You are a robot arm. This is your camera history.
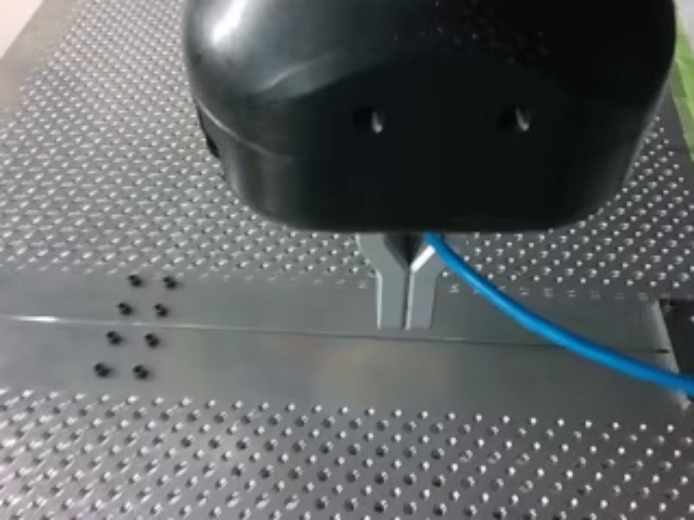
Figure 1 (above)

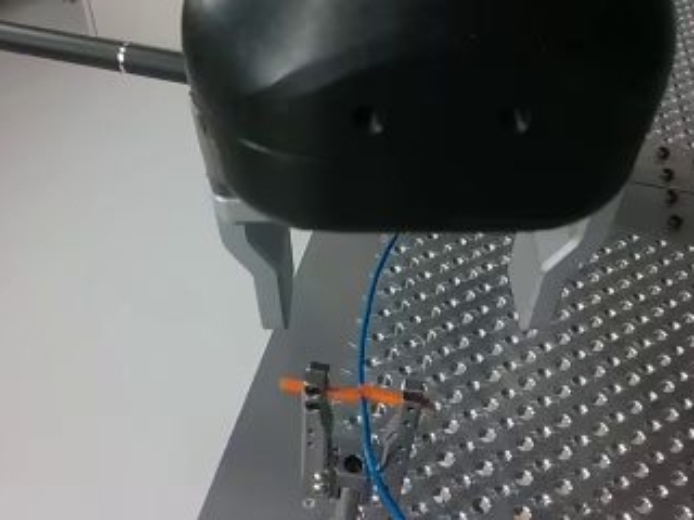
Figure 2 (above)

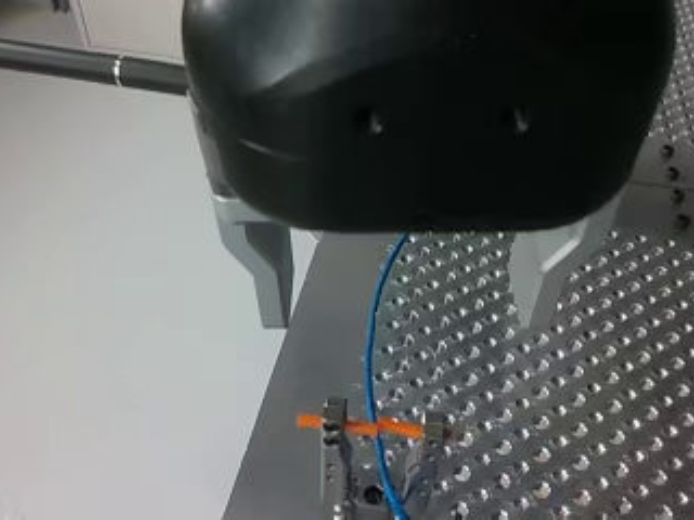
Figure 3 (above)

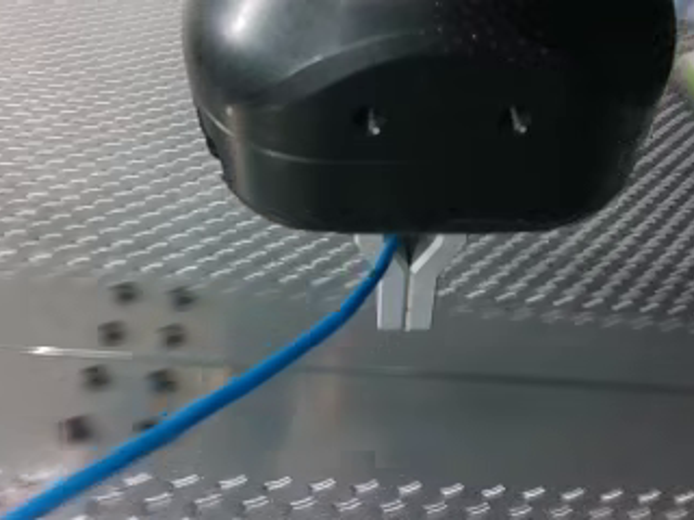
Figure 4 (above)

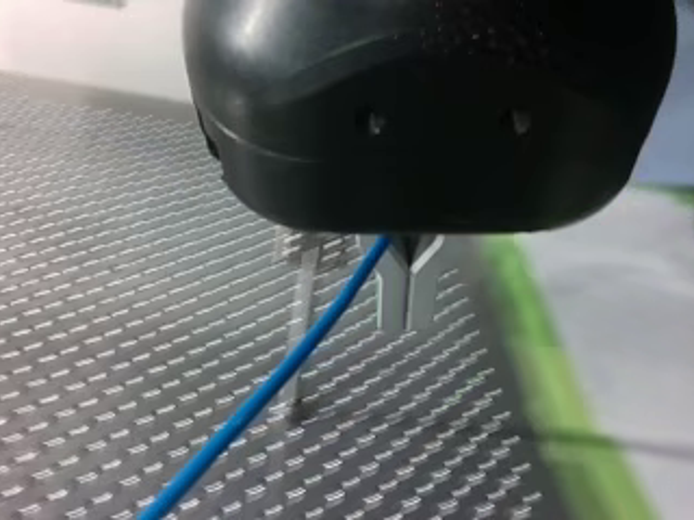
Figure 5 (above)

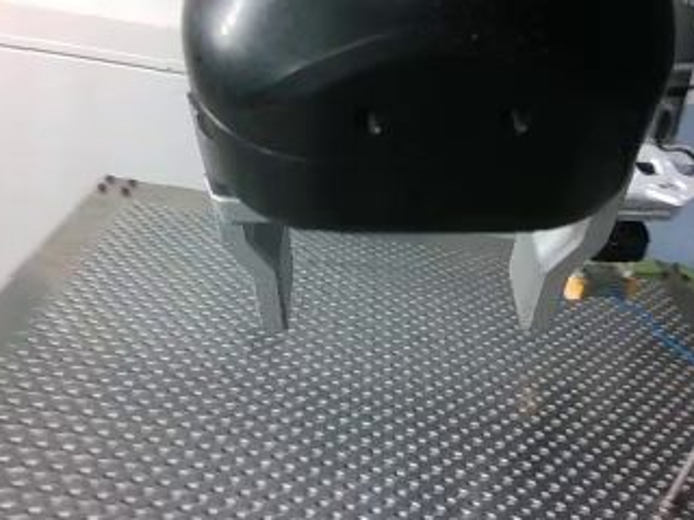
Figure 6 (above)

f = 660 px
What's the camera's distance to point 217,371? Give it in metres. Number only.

0.610

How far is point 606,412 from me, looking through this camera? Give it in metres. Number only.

0.636

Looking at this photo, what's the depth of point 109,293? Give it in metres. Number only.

0.691

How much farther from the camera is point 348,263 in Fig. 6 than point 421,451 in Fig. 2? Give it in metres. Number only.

0.474

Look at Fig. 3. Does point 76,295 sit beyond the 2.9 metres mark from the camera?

Nope.

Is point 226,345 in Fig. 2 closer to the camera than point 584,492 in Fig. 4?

Nope.

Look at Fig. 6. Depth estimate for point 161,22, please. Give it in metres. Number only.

1.290

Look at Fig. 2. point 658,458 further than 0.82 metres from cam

Nope.

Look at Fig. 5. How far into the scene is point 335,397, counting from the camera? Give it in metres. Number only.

0.391

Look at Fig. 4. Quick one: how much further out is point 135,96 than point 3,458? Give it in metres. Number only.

0.265

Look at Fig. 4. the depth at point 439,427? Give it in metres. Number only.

0.326

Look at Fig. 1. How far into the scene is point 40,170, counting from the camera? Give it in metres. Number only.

0.672

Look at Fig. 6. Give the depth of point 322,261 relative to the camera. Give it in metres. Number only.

0.810

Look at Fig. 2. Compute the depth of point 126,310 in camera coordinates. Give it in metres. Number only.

0.420

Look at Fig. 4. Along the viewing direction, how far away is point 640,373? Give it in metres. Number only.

0.381

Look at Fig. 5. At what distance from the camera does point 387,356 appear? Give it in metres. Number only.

0.433

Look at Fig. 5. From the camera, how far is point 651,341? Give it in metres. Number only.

0.516

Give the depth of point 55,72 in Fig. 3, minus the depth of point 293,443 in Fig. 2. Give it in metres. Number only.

0.339

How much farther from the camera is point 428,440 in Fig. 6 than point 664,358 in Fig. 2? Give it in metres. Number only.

0.170

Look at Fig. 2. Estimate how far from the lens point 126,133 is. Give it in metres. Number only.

0.571

